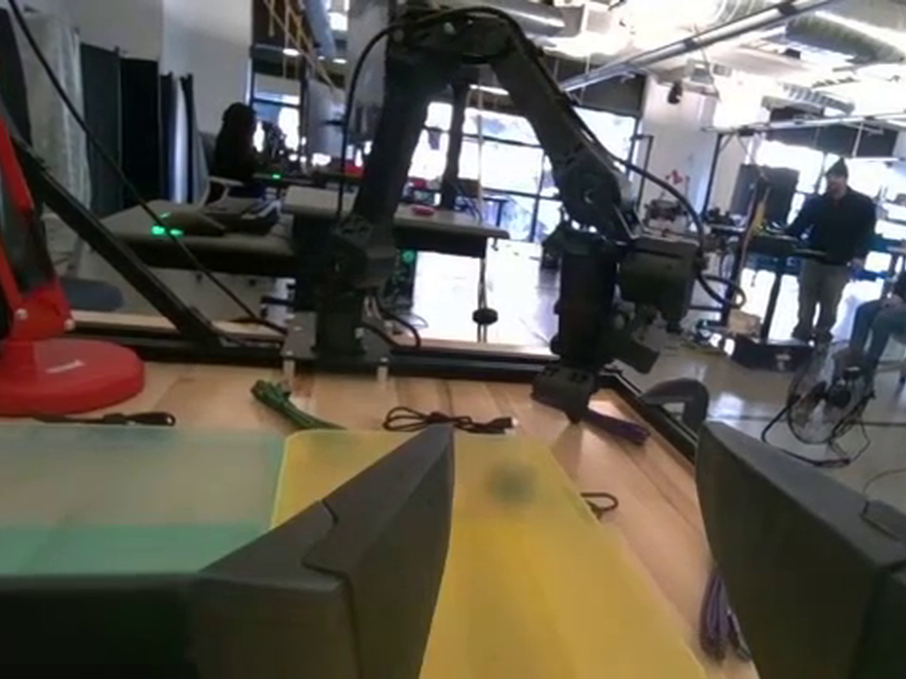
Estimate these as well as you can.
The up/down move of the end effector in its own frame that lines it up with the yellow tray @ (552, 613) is 23.5 centimeters down.
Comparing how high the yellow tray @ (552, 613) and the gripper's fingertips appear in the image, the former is lower.
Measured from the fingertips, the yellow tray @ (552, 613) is 30.9 centimeters away.
